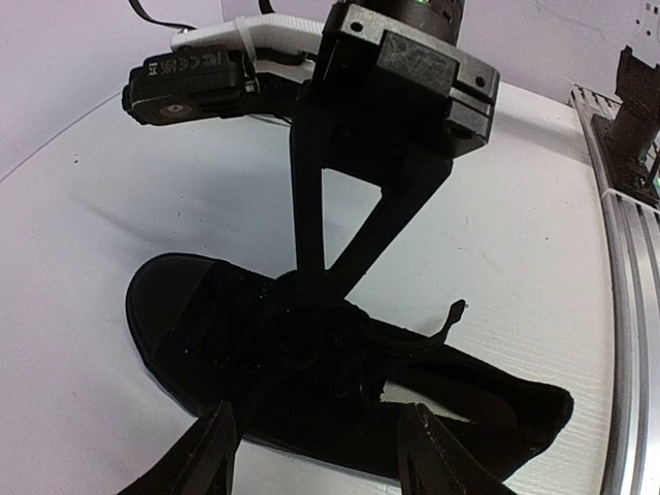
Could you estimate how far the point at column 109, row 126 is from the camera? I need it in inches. Approx. 16.1 inches.
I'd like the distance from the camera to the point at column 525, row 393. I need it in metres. Approx. 0.134 metres.
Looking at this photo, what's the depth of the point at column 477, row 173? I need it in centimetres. Approx. 32.5 centimetres.
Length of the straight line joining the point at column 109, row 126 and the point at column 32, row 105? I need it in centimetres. Approx. 16.5 centimetres.
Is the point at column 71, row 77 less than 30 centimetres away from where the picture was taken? No.
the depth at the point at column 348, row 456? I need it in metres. Approx. 0.141 metres.
